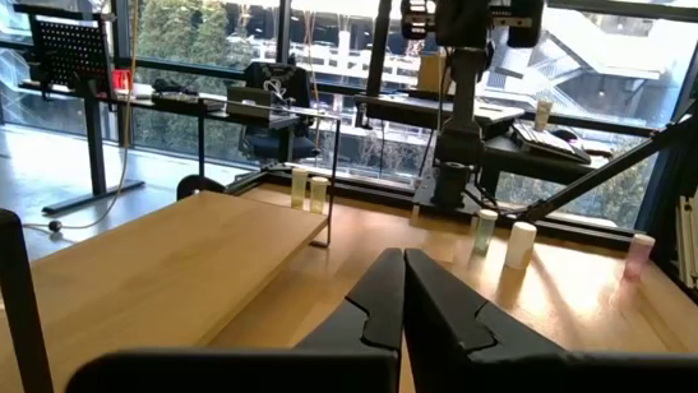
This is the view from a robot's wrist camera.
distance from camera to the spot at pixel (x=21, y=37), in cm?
395
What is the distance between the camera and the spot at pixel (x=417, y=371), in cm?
9
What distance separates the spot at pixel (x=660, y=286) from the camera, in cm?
61
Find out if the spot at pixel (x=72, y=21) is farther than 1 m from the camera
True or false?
true
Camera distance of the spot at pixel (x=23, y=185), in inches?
121
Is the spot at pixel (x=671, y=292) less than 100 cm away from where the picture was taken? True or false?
true
